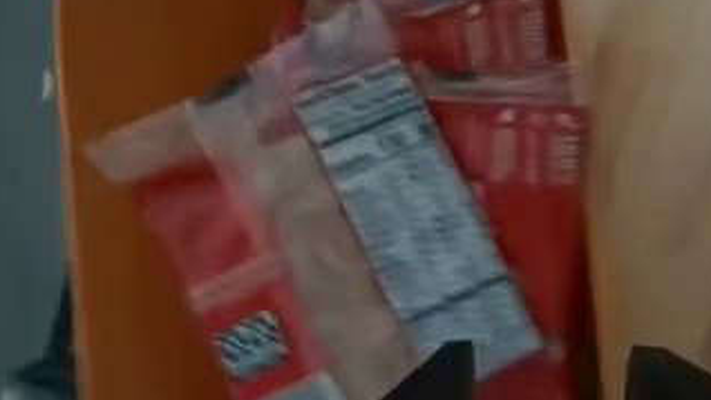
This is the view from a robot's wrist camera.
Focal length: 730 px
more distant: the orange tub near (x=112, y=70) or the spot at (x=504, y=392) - the orange tub near (x=112, y=70)
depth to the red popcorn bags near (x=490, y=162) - 23.0 centimetres
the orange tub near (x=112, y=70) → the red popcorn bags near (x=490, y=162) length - 14.7 centimetres
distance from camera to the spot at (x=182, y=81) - 31.0 centimetres
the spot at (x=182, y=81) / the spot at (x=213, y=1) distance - 3.8 centimetres
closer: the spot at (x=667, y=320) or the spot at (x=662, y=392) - the spot at (x=662, y=392)
